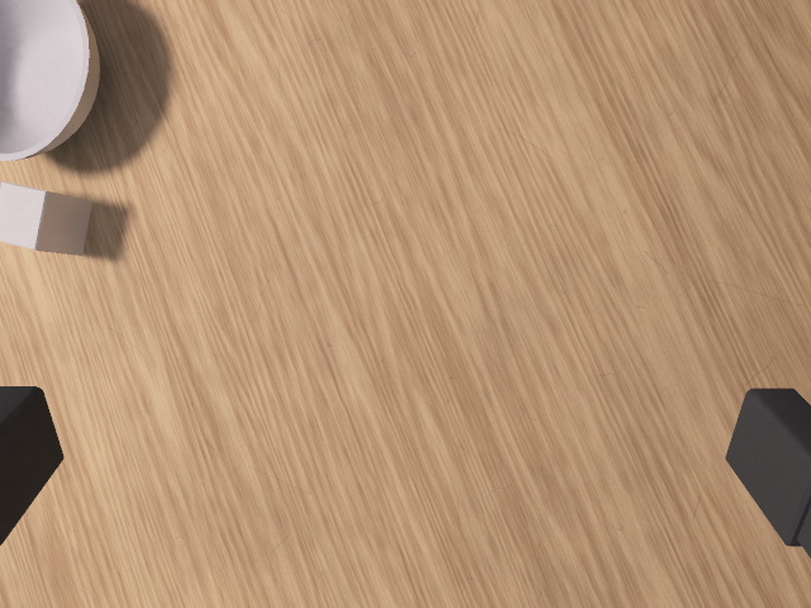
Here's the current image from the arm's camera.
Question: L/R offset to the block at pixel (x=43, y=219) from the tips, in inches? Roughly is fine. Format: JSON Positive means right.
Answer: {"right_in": -6}

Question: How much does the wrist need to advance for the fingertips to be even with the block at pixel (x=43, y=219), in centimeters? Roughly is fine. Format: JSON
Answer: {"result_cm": 16}

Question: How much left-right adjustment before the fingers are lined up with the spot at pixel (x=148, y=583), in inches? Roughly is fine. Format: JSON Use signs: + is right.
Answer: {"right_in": -4}

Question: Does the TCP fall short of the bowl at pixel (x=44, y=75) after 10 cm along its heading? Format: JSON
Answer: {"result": true}

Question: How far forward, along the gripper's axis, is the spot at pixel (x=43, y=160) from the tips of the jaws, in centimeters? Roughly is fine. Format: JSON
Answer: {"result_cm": 21}

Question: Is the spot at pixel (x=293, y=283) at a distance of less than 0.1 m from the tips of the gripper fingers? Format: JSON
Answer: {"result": false}

